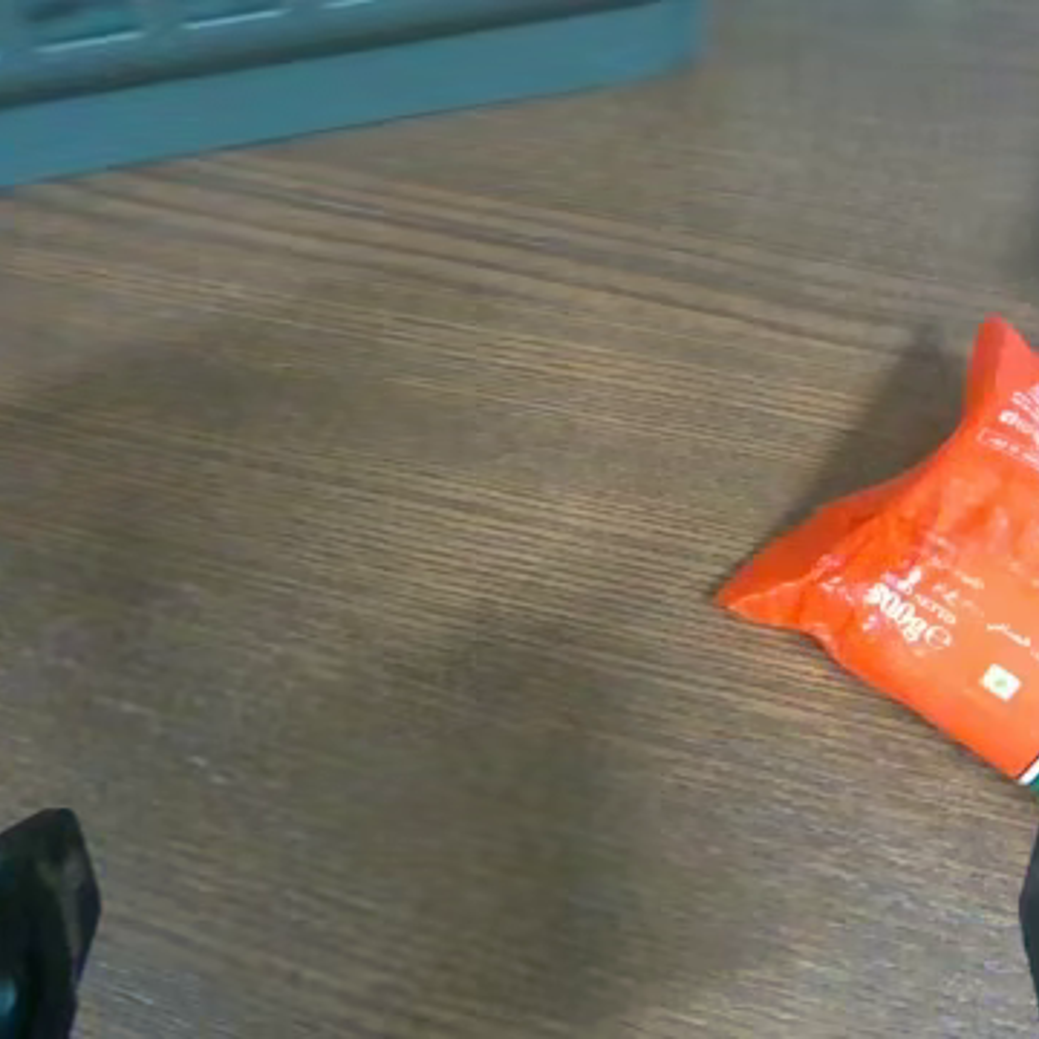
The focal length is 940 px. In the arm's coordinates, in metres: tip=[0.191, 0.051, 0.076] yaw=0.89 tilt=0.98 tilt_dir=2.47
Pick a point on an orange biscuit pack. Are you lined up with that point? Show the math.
Orange biscuit pack: at (1031, 564)
Spot straight below the gripper: (567, 960)
Gap right in the image ≈ 0.087 m
Gap up in the image ≈ 0.065 m
Image right, in the arm's axes = (cos(yaw), sin(yaw)) = (cos(0.89), sin(0.89)) = (0.629, 0.777)
Image up, in the arm's axes = (-sin(yaw), cos(yaw)) = (-0.777, 0.629)
Move = gap right · image right + gap up · image up = 0.087 · (0.629, 0.777) + 0.065 · (-0.777, 0.629) = (0.004, 0.108) m
Target = tip + move = (0.191, 0.051) + (0.004, 0.108) = (0.195, 0.159) m
Length of the move = √(0.004² + 0.108²) = 0.108 m
Lined up (within 0.02 m)? 0.108 ≥ 0.02, so no
